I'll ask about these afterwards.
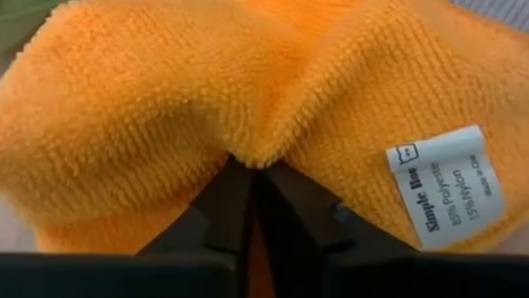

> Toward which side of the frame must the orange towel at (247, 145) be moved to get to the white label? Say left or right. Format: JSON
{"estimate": "right"}
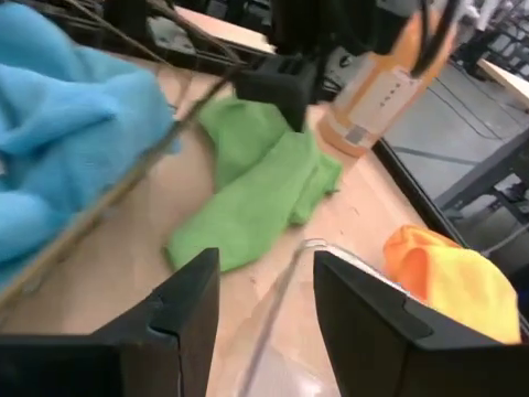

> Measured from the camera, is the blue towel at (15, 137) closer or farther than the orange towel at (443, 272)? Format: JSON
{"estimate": "closer"}
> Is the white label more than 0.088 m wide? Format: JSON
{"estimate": false}
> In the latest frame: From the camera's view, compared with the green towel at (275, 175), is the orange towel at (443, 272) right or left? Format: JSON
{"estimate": "right"}
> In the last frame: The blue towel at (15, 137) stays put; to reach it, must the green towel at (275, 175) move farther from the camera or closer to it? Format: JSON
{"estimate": "closer"}
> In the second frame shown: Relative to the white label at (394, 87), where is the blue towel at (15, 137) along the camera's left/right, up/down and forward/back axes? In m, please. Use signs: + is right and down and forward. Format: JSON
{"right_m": -0.312, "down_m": 0.097, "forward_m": -0.217}
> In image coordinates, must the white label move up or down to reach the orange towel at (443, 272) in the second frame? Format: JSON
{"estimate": "down"}
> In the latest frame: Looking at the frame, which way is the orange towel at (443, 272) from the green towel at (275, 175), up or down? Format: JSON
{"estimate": "down"}
